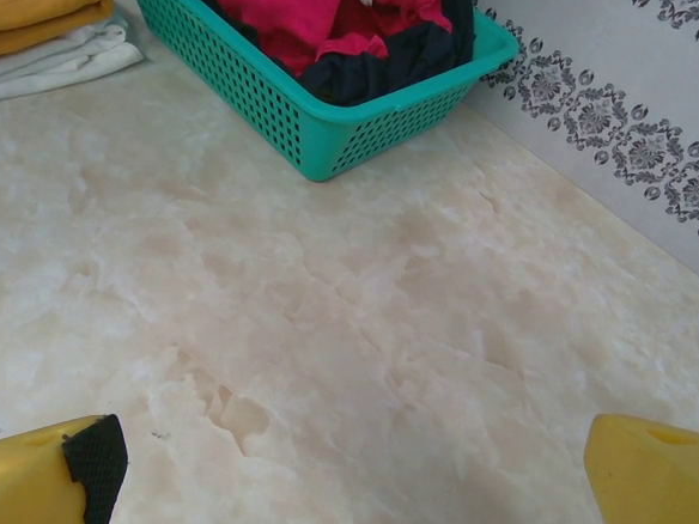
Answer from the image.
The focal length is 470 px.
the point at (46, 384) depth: 27.5 cm.
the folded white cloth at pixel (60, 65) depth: 42.4 cm.
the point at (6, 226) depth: 33.0 cm.
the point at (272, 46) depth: 42.5 cm.
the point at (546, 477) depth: 30.8 cm.
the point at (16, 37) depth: 38.6 cm.
